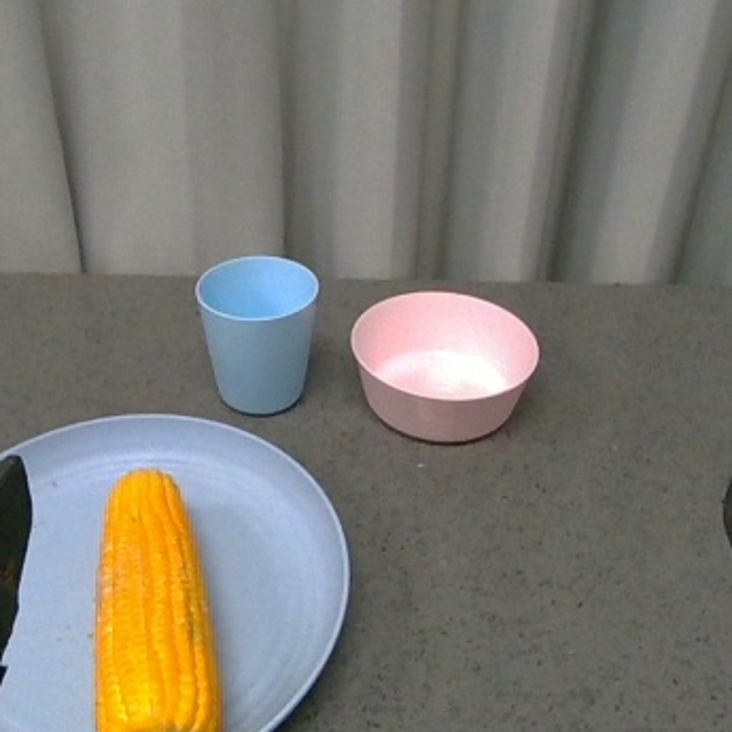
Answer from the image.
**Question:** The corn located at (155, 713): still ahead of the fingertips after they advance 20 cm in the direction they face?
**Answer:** No

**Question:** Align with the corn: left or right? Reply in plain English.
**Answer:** To line up with the corn, the gripper must shift left.

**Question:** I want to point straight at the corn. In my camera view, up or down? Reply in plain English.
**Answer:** In the camera picture, the vertical way to aim at the corn is down.

